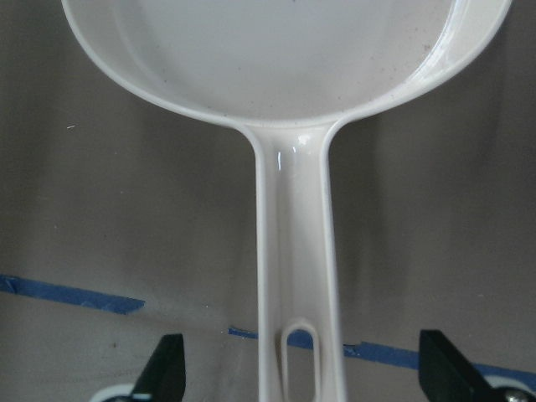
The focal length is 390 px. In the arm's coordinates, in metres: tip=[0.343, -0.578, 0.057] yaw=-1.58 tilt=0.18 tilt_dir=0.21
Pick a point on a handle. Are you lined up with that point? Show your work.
Handle: at (298, 293)
Going straight down, the gripper lands at: (296, 311)
Error right in the picture ≈ 0.000 m
Error up in the picture ≈ 0.023 m
Picture right, in the arm's axes = (cos(yaw), sin(yaw)) = (cos(-1.58), sin(-1.58)) = (-0.009, -1.000)
Picture up, in the arm's axes = (-sin(yaw), cos(yaw)) = (1.000, -0.009)
Move = error right × picture right + error up × picture up = 0.000 × (-0.009, -1.000) + 0.023 × (1.000, -0.009) = (0.023, 0.000) m
Target = tip + move = (0.343, -0.578) + (0.023, 0.000) = (0.366, -0.578) m
Length of the move = √(0.023² + 0.000²) = 0.023 m
Lined up (within 0.02 m)? 0.023 ≥ 0.02, so no
